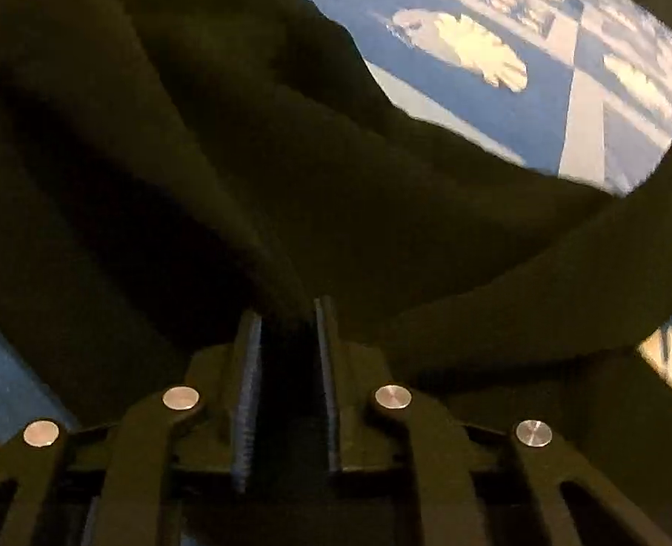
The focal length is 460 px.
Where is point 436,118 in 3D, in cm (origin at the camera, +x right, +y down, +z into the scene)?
(6.1, -9.0, 25.8)

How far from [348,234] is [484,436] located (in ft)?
0.35

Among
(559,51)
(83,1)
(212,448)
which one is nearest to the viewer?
(212,448)

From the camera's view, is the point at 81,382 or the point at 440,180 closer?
the point at 81,382

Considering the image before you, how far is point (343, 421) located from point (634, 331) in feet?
0.56

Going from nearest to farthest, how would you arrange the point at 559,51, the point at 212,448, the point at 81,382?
the point at 212,448 < the point at 81,382 < the point at 559,51

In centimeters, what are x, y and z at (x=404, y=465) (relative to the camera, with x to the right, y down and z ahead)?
(1.2, 3.2, 7.1)

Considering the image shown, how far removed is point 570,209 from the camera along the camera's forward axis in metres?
0.20

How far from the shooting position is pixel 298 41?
22.2cm

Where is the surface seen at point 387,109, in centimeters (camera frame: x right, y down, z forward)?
(2.7, -8.2, 22.0)

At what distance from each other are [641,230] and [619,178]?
0.463 feet

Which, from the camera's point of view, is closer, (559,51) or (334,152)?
(334,152)

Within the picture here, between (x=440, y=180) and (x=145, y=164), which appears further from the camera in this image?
(x=440, y=180)

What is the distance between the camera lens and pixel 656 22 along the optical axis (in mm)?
1013

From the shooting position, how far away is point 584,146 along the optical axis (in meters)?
0.30

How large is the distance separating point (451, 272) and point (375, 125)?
8.3 cm

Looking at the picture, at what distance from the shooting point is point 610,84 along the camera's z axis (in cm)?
42.6

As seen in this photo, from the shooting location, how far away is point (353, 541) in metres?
0.12

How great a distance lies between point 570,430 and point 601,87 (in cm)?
40.8

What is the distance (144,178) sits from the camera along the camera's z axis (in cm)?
13.8

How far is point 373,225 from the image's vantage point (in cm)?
17.7

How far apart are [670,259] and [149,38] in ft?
0.94

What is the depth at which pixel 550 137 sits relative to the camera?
29.2 centimetres
